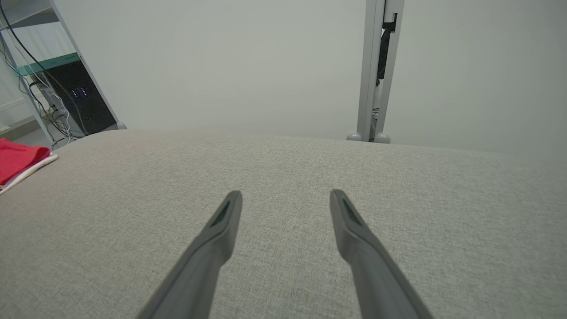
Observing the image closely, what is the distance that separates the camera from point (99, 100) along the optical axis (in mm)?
1550

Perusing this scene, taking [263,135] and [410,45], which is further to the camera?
[410,45]

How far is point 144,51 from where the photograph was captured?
26.22 inches

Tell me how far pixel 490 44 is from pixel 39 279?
722mm

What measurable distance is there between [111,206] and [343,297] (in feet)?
0.835

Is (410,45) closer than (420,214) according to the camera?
No

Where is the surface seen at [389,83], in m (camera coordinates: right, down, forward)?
(0.245, -0.217, 0.502)

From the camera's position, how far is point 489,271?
0.139 meters

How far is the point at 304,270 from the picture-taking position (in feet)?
0.506

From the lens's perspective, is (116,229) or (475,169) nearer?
(116,229)

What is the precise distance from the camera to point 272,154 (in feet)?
0.986

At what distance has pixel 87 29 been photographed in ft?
2.247

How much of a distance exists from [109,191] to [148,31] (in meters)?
0.593

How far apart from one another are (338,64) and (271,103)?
208mm

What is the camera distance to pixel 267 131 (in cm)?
68.7

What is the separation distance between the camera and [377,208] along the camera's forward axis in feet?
0.640

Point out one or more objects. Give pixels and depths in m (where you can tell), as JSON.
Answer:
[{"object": "garment", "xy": [17, 160]}, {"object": "table", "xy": [283, 155], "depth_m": 0.295}]

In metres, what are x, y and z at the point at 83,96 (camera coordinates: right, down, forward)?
(-1.363, -0.555, 1.442)
